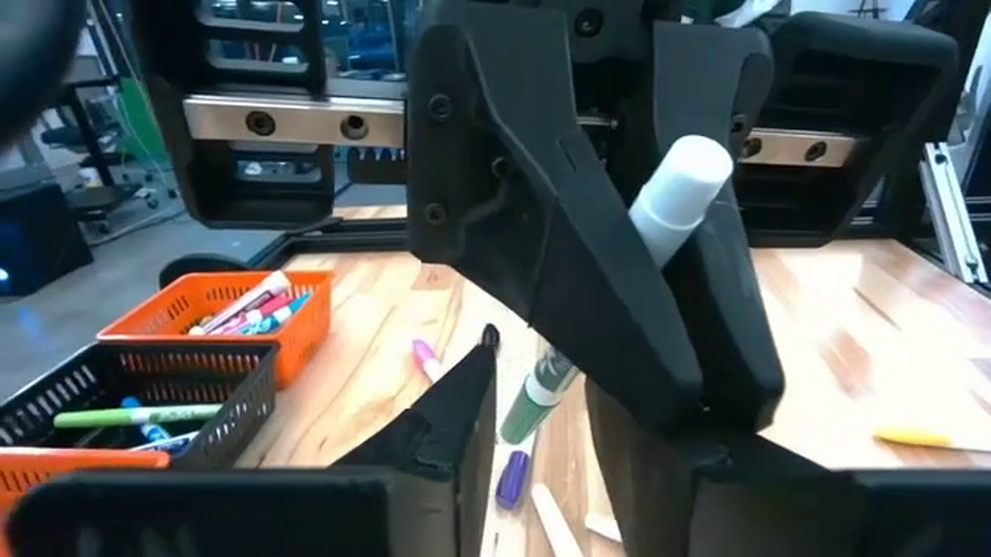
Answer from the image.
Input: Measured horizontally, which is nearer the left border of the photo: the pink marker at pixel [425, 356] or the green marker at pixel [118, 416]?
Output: the green marker
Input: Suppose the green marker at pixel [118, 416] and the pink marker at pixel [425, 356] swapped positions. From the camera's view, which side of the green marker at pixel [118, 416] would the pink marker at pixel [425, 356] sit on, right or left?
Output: left
